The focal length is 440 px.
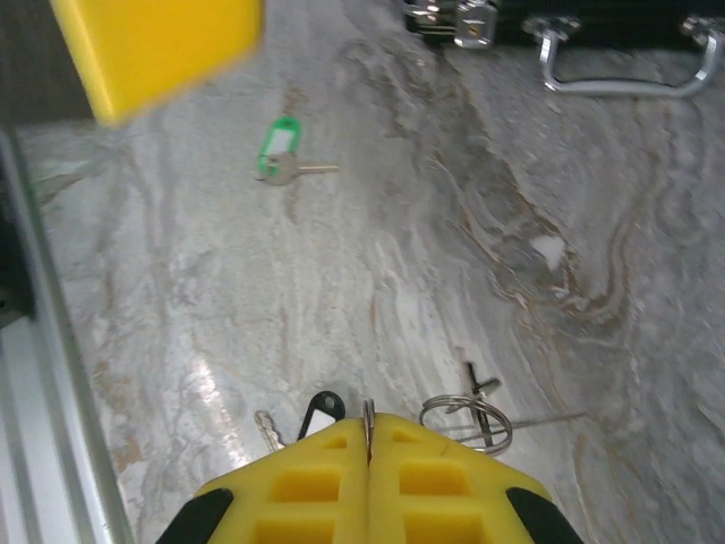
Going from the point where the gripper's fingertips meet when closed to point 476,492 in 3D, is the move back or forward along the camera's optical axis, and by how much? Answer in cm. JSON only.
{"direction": "back", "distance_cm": 3.1}

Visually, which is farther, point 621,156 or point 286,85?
point 286,85

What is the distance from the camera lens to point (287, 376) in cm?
26.3

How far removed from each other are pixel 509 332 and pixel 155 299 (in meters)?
0.227

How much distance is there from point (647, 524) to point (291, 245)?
0.245m

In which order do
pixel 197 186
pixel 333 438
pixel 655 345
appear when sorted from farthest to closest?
pixel 197 186 → pixel 655 345 → pixel 333 438

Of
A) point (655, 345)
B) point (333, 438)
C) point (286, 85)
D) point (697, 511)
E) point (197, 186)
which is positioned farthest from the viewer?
point (286, 85)

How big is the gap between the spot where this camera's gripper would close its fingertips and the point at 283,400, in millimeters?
176

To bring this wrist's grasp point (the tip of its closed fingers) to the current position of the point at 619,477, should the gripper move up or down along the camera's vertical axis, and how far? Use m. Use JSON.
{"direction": "down", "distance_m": 0.067}

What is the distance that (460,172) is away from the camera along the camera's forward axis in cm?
29.2

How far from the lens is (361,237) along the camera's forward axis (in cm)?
28.7

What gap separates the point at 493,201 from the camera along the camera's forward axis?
11.08 inches

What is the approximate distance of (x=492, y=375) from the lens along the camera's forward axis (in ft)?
0.804

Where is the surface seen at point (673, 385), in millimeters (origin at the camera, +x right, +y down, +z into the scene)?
(162, 59, 229)

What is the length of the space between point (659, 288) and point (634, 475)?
0.333 ft

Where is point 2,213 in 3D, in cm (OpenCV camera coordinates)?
(-27.3, -4.5, 33.1)

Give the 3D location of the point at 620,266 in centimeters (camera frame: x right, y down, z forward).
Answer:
(14.8, -0.3, 25.4)

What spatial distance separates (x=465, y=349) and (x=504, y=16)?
22.0 cm

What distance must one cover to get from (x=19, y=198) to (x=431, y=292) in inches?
12.87

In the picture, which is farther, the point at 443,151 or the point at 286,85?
the point at 286,85

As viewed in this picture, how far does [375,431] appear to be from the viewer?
83 millimetres

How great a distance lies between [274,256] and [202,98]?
15.9 cm

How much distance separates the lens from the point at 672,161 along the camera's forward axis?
0.271 metres

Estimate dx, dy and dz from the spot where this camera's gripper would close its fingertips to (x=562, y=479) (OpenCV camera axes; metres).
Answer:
(0.099, 0.070, 0.129)

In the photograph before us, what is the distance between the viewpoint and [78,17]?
0.070 m

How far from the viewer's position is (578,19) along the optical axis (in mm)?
281

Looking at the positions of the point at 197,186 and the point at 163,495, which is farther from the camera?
the point at 197,186
